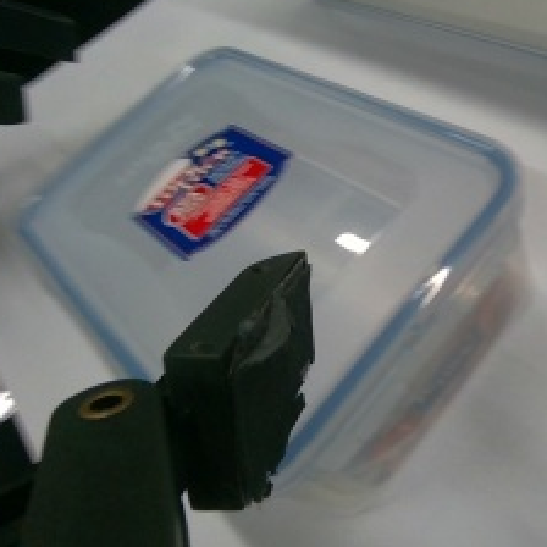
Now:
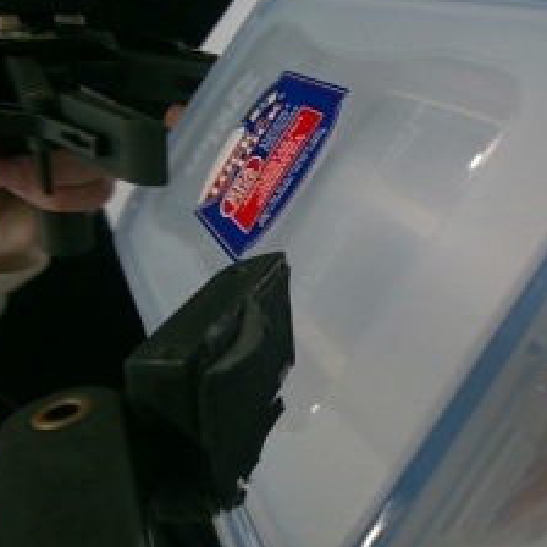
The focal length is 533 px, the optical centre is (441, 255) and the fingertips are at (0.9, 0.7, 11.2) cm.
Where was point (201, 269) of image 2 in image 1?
[144, 266]
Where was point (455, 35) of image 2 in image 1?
[372, 136]
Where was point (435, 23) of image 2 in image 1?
[358, 124]
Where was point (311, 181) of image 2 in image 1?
[261, 212]
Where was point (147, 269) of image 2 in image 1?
[62, 260]
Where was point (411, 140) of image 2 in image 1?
[342, 200]
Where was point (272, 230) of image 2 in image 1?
[223, 242]
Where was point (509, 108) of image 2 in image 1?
[407, 196]
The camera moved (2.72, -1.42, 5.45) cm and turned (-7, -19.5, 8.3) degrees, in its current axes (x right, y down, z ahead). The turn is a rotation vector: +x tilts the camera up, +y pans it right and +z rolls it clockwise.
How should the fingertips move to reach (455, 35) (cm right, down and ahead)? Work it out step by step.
Match in image 1: (372, 136)
Lens distortion: small
Without the rotation = (372, 136) rotated by (7, 19.5, -8.3) degrees = (533, 62)
Disparity in x = 533 − 455 = 78 px
Pixels from centre = 533 − 441 = 92 px
Depth = (focal length × move right − pixels from centre × move ahead) / disparity = (533 × 2.72 − 92 × 5.45) / 78 = (1449.76 − 501.4) / 78 = 948.36 / 78 = 12.2 cm
Right of the camera = (x − centre x) × depth / focal length = (455 − 441) × 12.2 / 533 = 0.3 cm
Down from the camera = (y − centre y) × depth / focal length = (35 − 255) × 12.2 / 533 = -5.0 cm
From the fingertips = (right, down, depth) − fingertips = (0.3, -5.0, 12.2) − (0.9, 0.7, 11.2) = (-0.6, -5.7, 1.0) cm
Between the fingers? no
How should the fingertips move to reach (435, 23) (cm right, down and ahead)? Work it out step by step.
Match in image 1: (358, 124)
Lens distortion: small
Without the rotation = (358, 124) rotated by (7, 19.5, -8.3) degrees = (517, 53)
Disparity in x = 517 − 435 = 82 px
Pixels from centre = 517 − 441 = 76 px
Depth = (focal length × move right − pixels from centre × move ahead) / disparity = (533 × 2.72 − 76 × 5.45) / 82 = (1449.76 − 414.2) / 82 = 1035.56 / 82 = 12.6 cm
Right of the camera = (x − centre x) × depth / focal length = (435 − 441) × 12.6 / 533 = -0.1 cm
Down from the camera = (y − centre y) × depth / focal length = (23 − 255) × 12.6 / 533 = -5.5 cm
From the fingertips = (right, down, depth) − fingertips = (-0.1, -5.5, 12.6) − (0.9, 0.7, 11.2) = (-1.0, -6.2, 1.4) cm
Between the fingers? no
